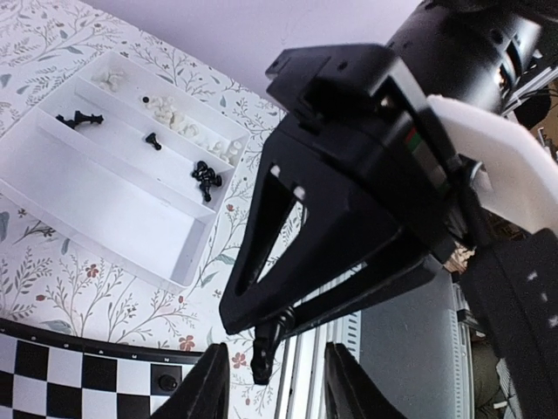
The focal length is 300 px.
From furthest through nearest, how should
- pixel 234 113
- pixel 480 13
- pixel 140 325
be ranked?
pixel 234 113
pixel 140 325
pixel 480 13

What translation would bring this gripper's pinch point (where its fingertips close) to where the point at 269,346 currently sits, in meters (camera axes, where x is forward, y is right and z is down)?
(0.007, -0.003, 0.000)

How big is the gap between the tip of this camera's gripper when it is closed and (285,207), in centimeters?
5.8

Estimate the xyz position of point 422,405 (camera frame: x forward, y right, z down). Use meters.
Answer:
(0.409, 0.263, 0.361)

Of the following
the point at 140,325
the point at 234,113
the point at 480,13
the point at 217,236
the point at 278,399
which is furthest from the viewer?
the point at 234,113

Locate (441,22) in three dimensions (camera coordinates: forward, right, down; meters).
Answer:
(0.084, 0.061, -0.067)

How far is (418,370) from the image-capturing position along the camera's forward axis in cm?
44.7

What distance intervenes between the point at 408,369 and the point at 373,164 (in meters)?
0.52

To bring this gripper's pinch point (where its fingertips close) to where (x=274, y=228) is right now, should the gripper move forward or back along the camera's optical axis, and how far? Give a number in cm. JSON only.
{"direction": "forward", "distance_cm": 2.7}

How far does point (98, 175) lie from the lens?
305mm

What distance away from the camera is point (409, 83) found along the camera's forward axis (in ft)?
0.20

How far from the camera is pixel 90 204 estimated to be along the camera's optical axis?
0.932 feet

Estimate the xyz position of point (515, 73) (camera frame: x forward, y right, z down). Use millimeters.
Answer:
(85, 96, -53)

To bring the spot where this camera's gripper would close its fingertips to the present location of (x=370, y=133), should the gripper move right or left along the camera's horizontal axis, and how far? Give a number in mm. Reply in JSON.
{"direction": "right", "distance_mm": 22}

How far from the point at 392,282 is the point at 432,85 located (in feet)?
0.23

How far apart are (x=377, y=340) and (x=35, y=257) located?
48.1 centimetres

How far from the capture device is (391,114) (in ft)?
0.21

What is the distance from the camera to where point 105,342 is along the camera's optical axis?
0.722ft

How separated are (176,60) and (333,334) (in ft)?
1.75

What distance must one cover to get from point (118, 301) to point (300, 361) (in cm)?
22.8

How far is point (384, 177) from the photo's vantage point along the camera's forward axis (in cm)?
6.9

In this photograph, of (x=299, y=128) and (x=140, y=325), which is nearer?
(x=299, y=128)

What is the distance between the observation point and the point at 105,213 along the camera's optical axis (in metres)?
0.29

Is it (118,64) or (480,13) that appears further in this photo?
(118,64)

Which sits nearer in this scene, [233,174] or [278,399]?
[278,399]

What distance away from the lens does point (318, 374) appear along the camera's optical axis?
1.121 ft

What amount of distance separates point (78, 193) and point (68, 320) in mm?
139
